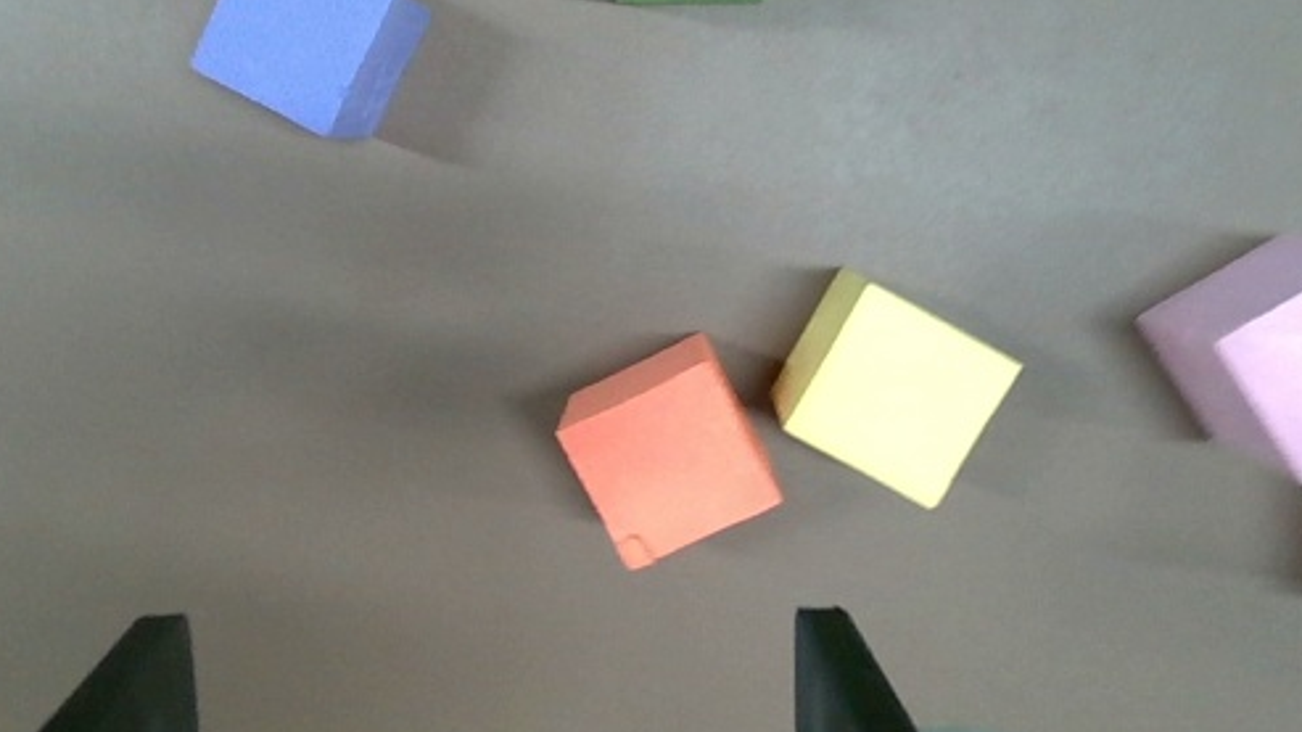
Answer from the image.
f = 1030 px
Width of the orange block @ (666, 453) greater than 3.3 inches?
No
